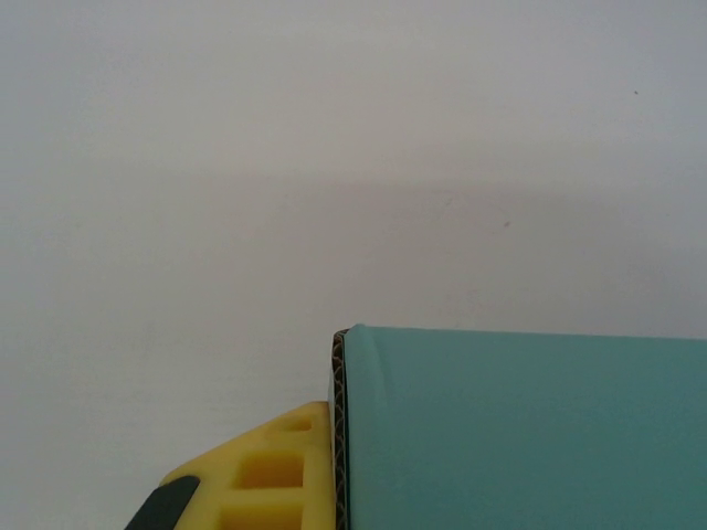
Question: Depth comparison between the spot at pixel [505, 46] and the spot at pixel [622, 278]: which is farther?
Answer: the spot at pixel [505, 46]

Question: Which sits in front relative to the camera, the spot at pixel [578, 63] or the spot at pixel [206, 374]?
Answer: the spot at pixel [206, 374]

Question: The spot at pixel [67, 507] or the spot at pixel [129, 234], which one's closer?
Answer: the spot at pixel [67, 507]

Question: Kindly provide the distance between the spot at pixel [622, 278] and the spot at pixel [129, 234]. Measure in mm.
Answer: 295mm

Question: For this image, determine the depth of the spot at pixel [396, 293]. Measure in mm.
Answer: 248mm

